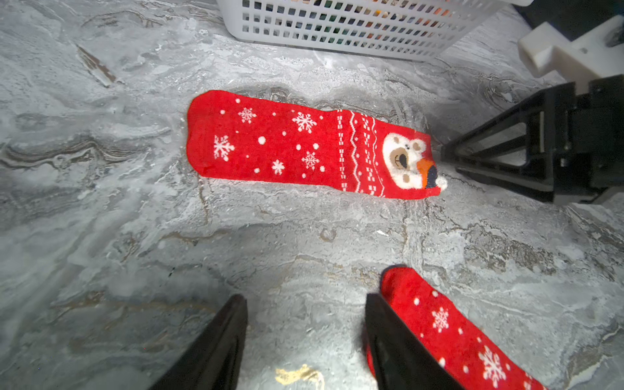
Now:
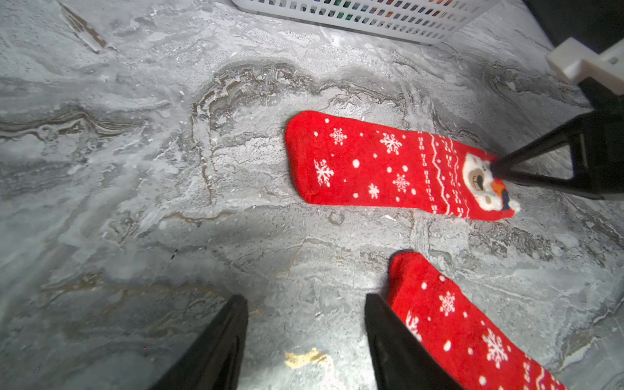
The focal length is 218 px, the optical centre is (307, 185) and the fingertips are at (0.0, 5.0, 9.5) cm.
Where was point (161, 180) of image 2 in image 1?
[161, 202]
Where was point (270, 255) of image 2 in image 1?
[262, 272]
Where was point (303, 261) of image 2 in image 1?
[295, 278]
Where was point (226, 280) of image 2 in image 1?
[219, 297]
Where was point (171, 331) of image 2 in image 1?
[167, 346]
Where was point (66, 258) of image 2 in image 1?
[73, 277]
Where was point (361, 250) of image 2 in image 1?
[353, 266]
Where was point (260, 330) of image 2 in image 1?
[252, 346]
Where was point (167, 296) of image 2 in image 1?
[164, 312]
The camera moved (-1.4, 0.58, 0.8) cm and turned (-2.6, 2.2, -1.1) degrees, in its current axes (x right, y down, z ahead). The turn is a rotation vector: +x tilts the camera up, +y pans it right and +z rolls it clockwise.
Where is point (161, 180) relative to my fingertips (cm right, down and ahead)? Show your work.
Same point in image 1: (161, 202)
Lens distortion: small
Without the rotation = (161, 202) rotated by (2.6, -2.2, 1.1) degrees = (149, 189)
Parallax in x = 149 - 161 = -12 px
Pixels from centre = 149 - 307 = -158 px
Depth = (focal length * move right - pixels from centre * move ahead) / parallax = (218 * (-1.4) - (-158) * 0.8) / (-12) = (-305.2 - (-126.4)) / (-12) = -178.8 / (-12) = 14.9 cm
Right of the camera = (x - centre x) * depth / focal length = (161 - 307) * 14.9 / 218 = -10.0 cm
Down from the camera = (y - centre y) * depth / focal length = (180 - 185) * 14.9 / 218 = -0.3 cm
Offset = (right, down, depth) - fingertips = (-10.0, -0.3, 14.9) - (0.0, 5.0, 9.5) = (-10.0, -5.3, 5.4) cm
Would closing now pinch that exact spot? no
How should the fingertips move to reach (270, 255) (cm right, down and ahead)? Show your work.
Same point in image 1: (262, 272)
Lens distortion: small
Without the rotation = (262, 272) rotated by (2.6, -2.2, 1.1) degrees = (252, 260)
Parallax in x = 252 - 270 = -18 px
Pixels from centre = 252 - 307 = -55 px
Depth = (focal length * move right - pixels from centre * move ahead) / parallax = (218 * (-1.4) - (-55) * 0.8) / (-18) = (-305.2 - (-44)) / (-18) = -261.2 / (-18) = 14.5 cm
Right of the camera: about -2.5 cm
Down from the camera: about 4.4 cm
Offset = (right, down, depth) - fingertips = (-2.5, 4.4, 14.5) - (0.0, 5.0, 9.5) = (-2.5, -0.6, 5.0) cm
Would closing now pinch that exact spot? no
